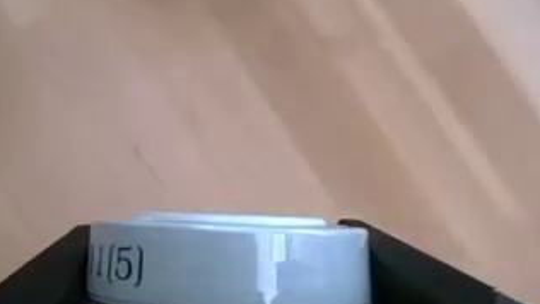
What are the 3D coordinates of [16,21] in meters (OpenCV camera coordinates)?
(-0.130, -0.068, 0.265)

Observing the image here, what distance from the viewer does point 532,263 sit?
1.131 feet

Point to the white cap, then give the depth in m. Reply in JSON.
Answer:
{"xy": [228, 267], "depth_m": 0.076}

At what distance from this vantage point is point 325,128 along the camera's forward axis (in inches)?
12.40

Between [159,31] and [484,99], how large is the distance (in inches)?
7.74

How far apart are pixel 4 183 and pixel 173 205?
0.084 metres

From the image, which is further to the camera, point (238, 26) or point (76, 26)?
point (238, 26)

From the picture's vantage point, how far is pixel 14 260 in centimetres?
24.3

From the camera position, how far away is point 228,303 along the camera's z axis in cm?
7.5

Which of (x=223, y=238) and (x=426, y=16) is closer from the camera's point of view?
(x=223, y=238)

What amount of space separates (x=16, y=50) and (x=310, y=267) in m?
0.236

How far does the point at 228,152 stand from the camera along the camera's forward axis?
29.2 centimetres

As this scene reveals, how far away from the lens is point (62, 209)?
256 millimetres

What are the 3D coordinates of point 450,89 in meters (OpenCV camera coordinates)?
(0.102, -0.037, 0.349)

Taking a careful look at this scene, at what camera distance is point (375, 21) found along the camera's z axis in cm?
34.0

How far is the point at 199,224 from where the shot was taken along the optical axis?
0.079m

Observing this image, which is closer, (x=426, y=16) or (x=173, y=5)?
(x=173, y=5)

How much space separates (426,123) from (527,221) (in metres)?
0.081
